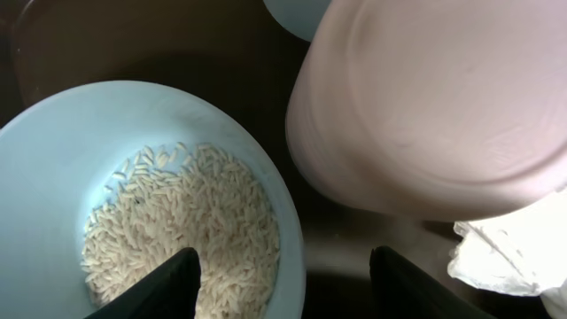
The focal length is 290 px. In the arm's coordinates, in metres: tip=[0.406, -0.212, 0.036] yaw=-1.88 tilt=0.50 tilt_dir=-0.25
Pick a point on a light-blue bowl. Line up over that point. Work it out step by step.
Light-blue bowl: pixel (69, 140)
Where the gripper would land: (285, 242)
Offset right in the picture: about -0.082 m
Offset up in the picture: about 0.041 m
Picture right, in the arm's axes = (cos(yaw), sin(yaw)) = (cos(-1.88), sin(-1.88)) = (-0.304, -0.953)
Picture up, in the arm's axes = (-sin(yaw), cos(yaw)) = (0.953, -0.304)
Move = offset right * picture right + offset up * picture up = -0.082 * (-0.304, -0.953) + 0.041 * (0.953, -0.304) = (0.064, 0.066) m
Goal = tip + move = (0.406, -0.212) + (0.064, 0.066) = (0.470, -0.146) m
Distance to move = sqrt(0.064^2 + 0.066^2) = 0.092 m
Lined up before the move (within 0.02 m)? 0.092 >= 0.02, so no
